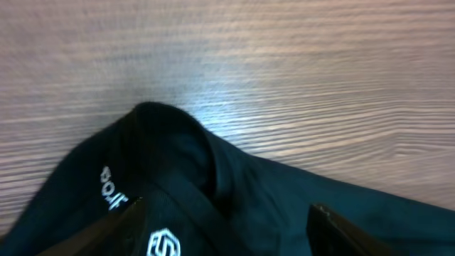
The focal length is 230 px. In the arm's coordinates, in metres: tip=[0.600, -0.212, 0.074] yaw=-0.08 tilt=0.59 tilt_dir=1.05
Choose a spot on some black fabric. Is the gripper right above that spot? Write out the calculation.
Black fabric: pixel (261, 192)
Where the gripper would land: (198, 182)
Error right in the picture: about 0.049 m
Error up in the picture: about -0.009 m
Picture right, in the arm's axes = (cos(yaw), sin(yaw)) = (cos(-0.08), sin(-0.08)) = (0.997, -0.080)
Picture up, in the arm's axes = (-sin(yaw), cos(yaw)) = (0.080, 0.997)
Move = error right * picture right + error up * picture up = 0.049 * (0.997, -0.080) + (-0.009) * (0.080, 0.997) = (0.048, -0.013) m
Goal = tip + move = (0.600, -0.212) + (0.048, -0.013) = (0.648, -0.225) m
Distance to move = sqrt(0.048^2 + (-0.013)^2) = 0.050 m
Lined up (within 0.02 m)? 0.050 >= 0.02, so no
